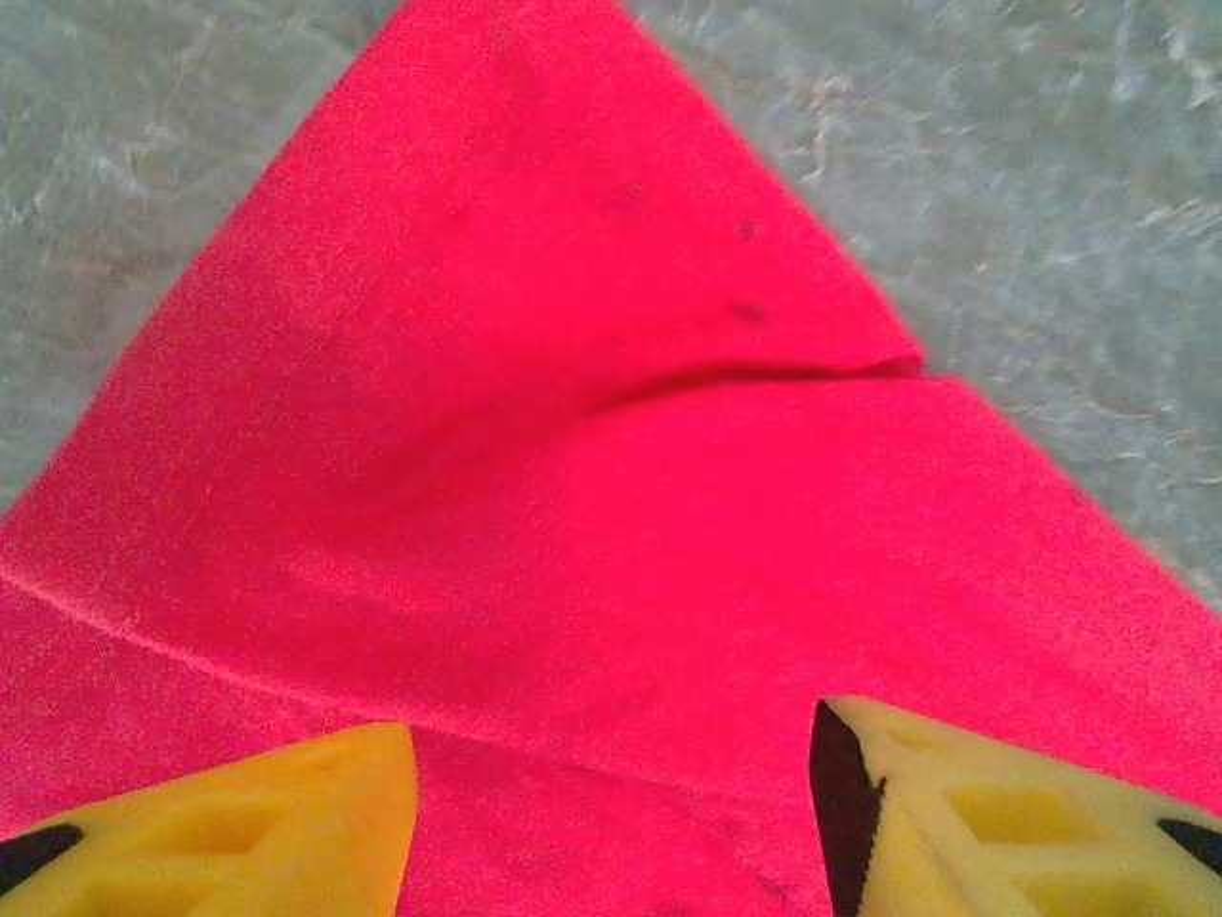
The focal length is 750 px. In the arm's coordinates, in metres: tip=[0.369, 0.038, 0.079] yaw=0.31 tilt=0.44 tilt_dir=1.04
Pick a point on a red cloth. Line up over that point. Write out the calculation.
Red cloth: at (520, 440)
Going straight down, the gripper lands at: (504, 575)
Error right in the image: about 0.005 m
Error up in the image: about 0.029 m
Image right, in the arm's axes = (cos(yaw), sin(yaw)) = (cos(0.31), sin(0.31)) = (0.952, 0.305)
Image up, in the arm's axes = (-sin(yaw), cos(yaw)) = (-0.305, 0.952)
Move = error right * image right + error up * image up = 0.005 * (0.952, 0.305) + 0.029 * (-0.305, 0.952) = (-0.004, 0.029) m
New position = tip + move = (0.369, 0.038) + (-0.004, 0.029) = (0.365, 0.067) m
Distance to move = sqrt((-0.004)^2 + 0.029^2) = 0.029 m
Lined up to begin with (within 0.02 m)? 0.029 >= 0.02, so no
